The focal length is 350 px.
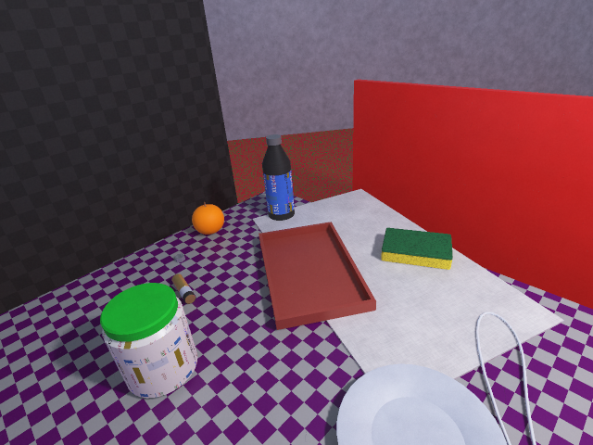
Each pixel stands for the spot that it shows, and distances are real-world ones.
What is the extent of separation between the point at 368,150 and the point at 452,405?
834 millimetres

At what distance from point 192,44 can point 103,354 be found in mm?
707

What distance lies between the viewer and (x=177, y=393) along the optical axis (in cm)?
42.8

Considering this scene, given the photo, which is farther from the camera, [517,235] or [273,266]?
[517,235]

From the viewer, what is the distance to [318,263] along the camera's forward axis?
0.620m

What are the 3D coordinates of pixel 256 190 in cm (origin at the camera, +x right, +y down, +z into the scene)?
(-26.7, -21.2, 234.9)

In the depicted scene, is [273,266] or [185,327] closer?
[185,327]

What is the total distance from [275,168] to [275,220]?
0.120m

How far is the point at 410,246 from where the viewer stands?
0.607 meters

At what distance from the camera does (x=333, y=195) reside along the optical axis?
221.1 cm

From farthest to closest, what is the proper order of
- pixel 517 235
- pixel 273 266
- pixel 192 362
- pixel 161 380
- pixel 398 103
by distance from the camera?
pixel 398 103 → pixel 517 235 → pixel 273 266 → pixel 192 362 → pixel 161 380

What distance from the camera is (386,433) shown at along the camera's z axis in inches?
14.36

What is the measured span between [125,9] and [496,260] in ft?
3.473

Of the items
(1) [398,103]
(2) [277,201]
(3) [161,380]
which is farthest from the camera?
(1) [398,103]

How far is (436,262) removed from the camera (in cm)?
58.5

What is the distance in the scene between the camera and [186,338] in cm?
42.7

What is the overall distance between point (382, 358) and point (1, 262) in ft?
2.485

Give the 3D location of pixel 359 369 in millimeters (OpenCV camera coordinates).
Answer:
(79, 182, 439)

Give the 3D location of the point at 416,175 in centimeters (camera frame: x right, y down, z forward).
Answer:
(34.3, -13.4, 101.6)

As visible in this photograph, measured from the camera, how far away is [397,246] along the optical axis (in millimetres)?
609

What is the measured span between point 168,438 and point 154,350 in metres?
0.095

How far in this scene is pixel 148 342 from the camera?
0.380 metres

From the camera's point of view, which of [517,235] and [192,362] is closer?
[192,362]
